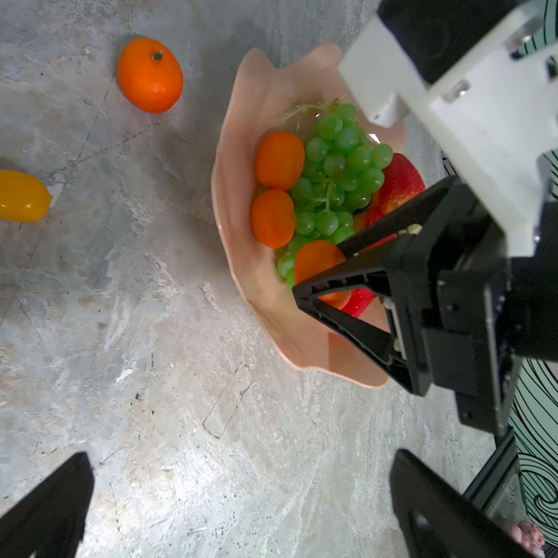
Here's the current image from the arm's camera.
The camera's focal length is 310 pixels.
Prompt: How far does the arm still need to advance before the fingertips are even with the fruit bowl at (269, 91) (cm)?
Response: Something like 20.0 cm.

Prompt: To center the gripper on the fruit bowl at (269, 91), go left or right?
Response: Easy: right.

